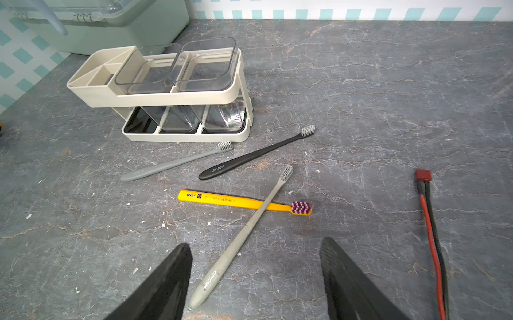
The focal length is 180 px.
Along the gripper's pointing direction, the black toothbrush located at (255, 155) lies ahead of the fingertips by 180 millimeters.
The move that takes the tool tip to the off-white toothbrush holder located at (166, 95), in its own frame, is 108 millimeters to the left, 49 millimeters up and 168 millimeters forward.
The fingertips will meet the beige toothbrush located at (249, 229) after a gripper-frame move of 5 millimeters to the left, 83 millimeters down and 93 millimeters forward.
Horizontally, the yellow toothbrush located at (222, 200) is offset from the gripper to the left.
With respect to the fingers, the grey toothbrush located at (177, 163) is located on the left.
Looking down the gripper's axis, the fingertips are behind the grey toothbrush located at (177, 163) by 186 millimeters.
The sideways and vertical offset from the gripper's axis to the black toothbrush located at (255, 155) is 3 millimeters to the right and 34 millimeters down.
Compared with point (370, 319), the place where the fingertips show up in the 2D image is higher.
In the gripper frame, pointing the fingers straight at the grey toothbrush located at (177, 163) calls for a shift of 121 millimeters to the left and 51 millimeters down.
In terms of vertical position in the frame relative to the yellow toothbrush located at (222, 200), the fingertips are further down.
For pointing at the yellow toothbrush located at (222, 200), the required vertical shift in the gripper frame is down.
